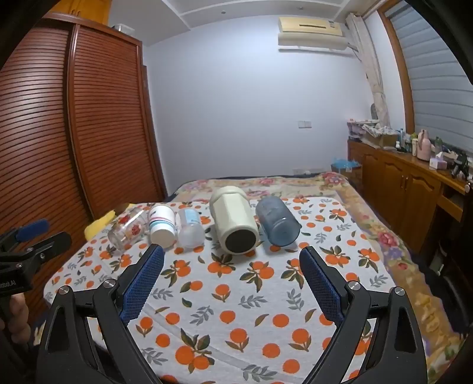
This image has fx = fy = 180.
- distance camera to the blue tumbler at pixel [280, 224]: 30.6 cm
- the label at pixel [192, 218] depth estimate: 36.3 cm
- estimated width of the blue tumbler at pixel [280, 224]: 6.0 cm
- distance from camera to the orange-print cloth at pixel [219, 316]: 20.4 cm
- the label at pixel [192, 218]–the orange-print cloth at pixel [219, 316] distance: 20.7 cm
